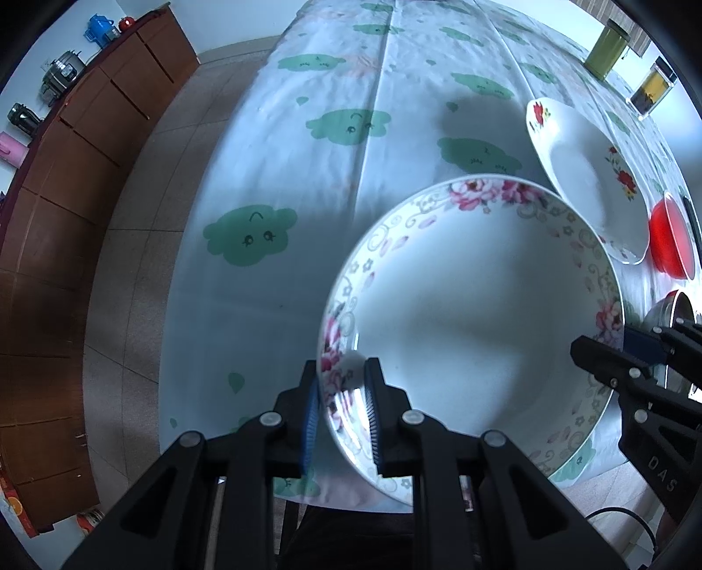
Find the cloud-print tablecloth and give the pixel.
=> x=334, y=184
